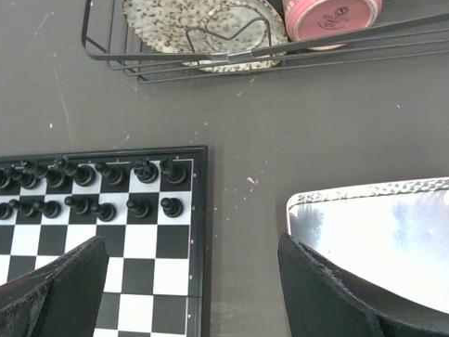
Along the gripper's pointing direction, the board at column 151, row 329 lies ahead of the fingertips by 1.9 in.
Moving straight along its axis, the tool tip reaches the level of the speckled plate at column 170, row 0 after 11.3 in.
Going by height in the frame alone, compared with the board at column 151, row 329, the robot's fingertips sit higher.
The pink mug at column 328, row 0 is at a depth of 12.3 in.
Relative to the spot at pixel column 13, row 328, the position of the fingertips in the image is higher.
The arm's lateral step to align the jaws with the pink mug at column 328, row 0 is 4.5 in right.
